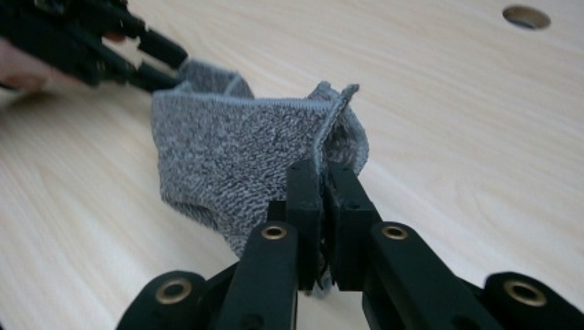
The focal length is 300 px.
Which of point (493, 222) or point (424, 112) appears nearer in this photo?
point (493, 222)

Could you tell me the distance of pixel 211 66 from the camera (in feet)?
0.913

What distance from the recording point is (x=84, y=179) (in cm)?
23.2

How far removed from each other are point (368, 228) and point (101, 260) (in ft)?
0.642

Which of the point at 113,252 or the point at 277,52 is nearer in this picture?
the point at 113,252

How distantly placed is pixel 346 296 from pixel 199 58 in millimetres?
260

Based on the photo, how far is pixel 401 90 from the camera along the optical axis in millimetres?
278

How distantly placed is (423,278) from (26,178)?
294 mm

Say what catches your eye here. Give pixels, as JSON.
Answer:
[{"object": "cloth", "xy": [241, 158]}]

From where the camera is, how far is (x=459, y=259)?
7.60 inches

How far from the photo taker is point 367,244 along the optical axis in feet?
0.237

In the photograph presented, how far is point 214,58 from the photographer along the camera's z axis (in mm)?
307

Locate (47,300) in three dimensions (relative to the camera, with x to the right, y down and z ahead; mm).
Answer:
(-151, 84, 184)

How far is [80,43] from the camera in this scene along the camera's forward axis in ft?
0.674

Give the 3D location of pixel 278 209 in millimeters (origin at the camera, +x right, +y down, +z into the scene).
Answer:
(-4, 14, 92)

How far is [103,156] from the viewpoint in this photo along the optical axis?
244 mm

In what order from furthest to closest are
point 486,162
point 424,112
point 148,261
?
point 424,112
point 486,162
point 148,261
